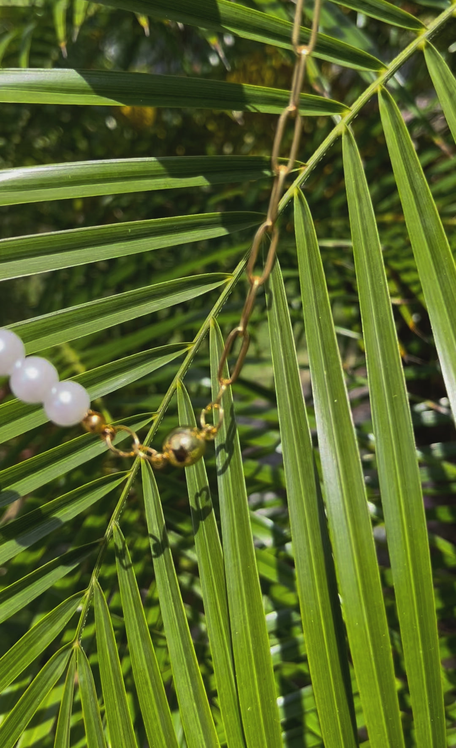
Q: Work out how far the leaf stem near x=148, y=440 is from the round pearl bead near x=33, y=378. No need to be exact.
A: 3 cm
